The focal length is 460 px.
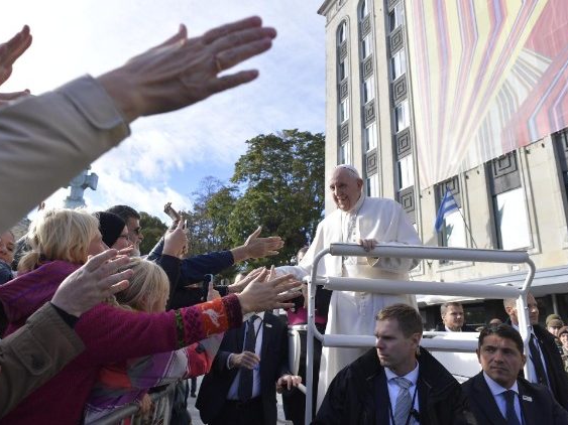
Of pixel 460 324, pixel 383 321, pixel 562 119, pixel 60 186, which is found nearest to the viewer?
pixel 60 186

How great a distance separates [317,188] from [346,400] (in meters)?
25.4

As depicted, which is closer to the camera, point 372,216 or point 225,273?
point 372,216

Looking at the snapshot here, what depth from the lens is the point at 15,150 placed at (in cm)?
69

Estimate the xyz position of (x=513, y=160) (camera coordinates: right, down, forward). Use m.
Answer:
(7.70, -1.75, 15.99)

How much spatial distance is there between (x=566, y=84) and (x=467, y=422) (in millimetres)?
12653

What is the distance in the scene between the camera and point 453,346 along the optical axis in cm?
317

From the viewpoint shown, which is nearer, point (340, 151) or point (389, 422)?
point (389, 422)

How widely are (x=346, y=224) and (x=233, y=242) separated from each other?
21673 mm

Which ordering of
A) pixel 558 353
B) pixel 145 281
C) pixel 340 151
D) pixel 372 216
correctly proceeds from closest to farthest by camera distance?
pixel 145 281 → pixel 372 216 → pixel 558 353 → pixel 340 151

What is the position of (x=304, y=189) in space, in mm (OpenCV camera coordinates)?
(1170, -1351, 27283)

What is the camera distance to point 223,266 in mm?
3687

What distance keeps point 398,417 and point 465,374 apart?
1.10 m

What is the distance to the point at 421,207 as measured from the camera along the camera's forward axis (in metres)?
19.8

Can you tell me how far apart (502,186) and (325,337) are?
15.4 metres

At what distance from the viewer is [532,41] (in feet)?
43.6

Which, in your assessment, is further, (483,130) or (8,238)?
(483,130)

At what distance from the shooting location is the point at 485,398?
2919 mm

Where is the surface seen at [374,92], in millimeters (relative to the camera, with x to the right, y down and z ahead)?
(4729, -6329, 24316)

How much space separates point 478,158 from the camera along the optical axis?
1533 cm

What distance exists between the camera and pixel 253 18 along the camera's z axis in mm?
1055

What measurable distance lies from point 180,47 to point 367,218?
3075 millimetres

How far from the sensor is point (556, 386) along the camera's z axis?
4.46 m
